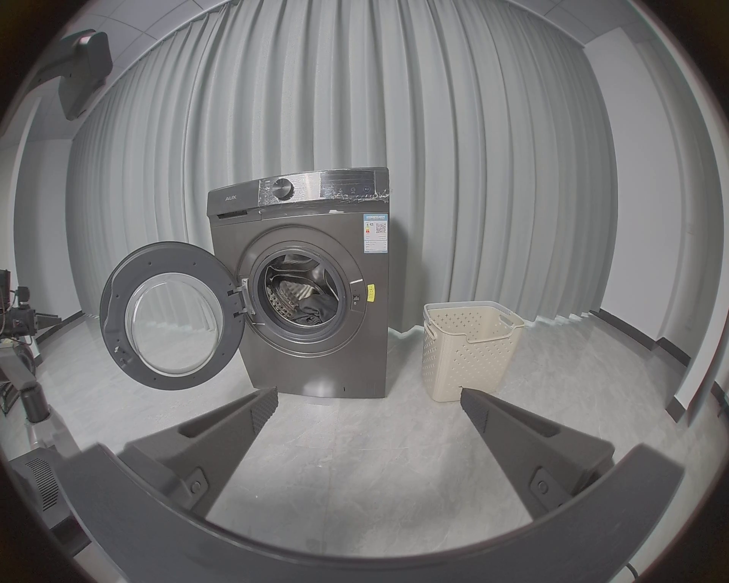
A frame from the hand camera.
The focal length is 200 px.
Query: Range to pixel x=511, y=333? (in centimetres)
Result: That's 61.9 centimetres.
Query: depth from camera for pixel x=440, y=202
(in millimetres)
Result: Its depth is about 1007 millimetres.
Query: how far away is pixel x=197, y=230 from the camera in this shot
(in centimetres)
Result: Roughly 102.1 centimetres.
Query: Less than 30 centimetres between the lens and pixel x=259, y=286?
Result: Nope
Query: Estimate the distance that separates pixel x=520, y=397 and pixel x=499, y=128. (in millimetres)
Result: My estimate is 1450 millimetres.
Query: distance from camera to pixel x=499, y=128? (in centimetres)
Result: Its depth is about 81.0 centimetres.
